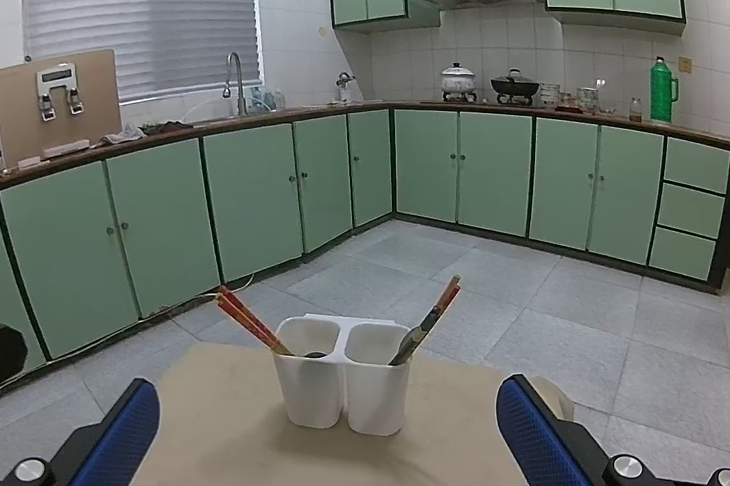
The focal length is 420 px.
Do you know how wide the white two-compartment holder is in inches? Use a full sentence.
The span of the white two-compartment holder from edge to edge is 5.5 inches.
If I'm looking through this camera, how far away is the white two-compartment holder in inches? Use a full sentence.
The camera's distance to the white two-compartment holder comes out to 16.8 inches.
